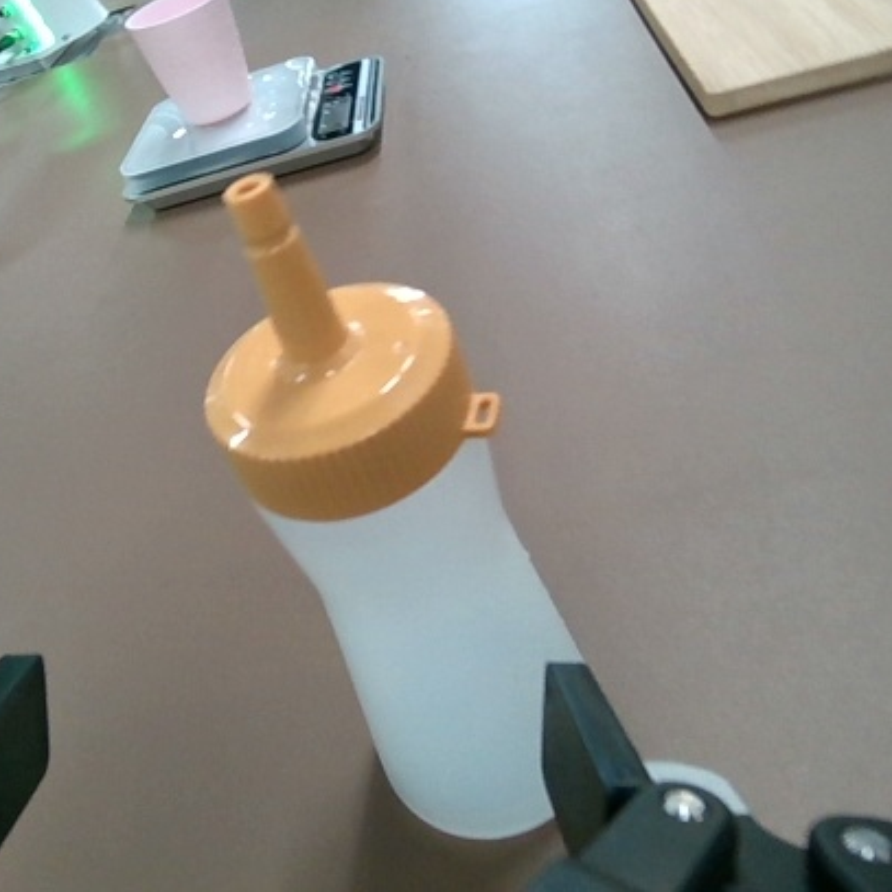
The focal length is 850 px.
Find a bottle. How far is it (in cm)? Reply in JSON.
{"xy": [349, 421], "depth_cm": 15.4}
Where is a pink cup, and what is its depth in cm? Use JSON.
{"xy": [185, 31], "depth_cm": 58.5}
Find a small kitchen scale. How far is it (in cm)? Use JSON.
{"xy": [312, 115], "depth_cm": 63.7}
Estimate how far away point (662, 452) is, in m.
0.326
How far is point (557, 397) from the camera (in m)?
0.366
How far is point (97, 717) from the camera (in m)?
0.315
